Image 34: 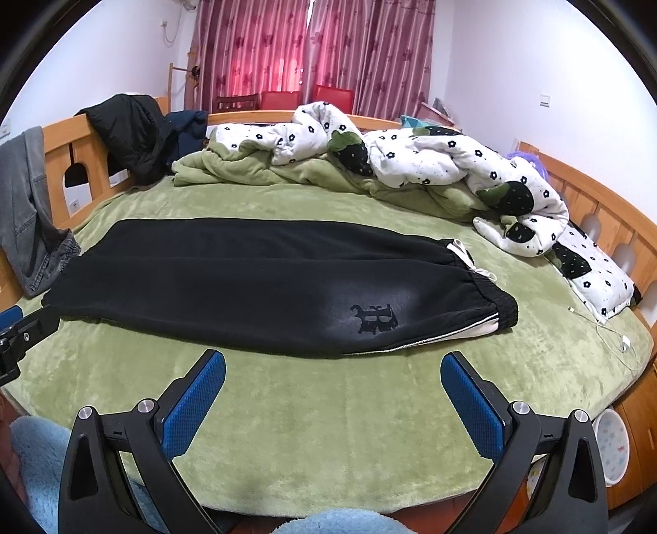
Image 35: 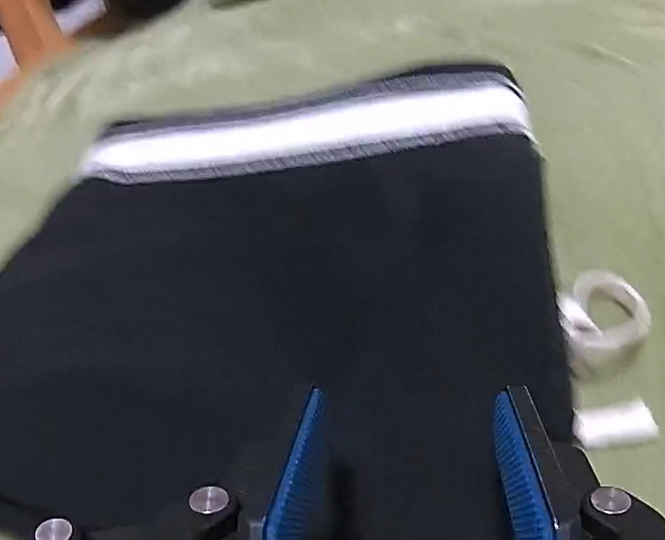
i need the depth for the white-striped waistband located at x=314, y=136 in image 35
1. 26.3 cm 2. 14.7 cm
1.
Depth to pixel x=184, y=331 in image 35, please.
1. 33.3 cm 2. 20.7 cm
2.
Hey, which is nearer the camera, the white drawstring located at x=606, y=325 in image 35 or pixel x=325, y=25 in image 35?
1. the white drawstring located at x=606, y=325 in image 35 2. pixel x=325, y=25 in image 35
1.
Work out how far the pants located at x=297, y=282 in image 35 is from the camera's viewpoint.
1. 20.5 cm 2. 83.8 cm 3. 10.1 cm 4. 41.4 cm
1.
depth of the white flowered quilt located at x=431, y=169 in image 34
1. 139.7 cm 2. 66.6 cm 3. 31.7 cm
2.
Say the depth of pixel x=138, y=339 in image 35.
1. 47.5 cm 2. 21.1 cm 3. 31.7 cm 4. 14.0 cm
2.
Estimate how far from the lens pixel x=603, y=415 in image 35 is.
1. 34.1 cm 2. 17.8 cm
2.
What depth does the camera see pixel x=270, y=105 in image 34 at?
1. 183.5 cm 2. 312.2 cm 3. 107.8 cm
1.
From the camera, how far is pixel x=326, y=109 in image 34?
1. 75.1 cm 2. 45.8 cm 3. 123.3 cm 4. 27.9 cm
1.
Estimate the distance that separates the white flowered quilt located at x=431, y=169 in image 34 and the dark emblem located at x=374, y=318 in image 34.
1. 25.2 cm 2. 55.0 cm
2.
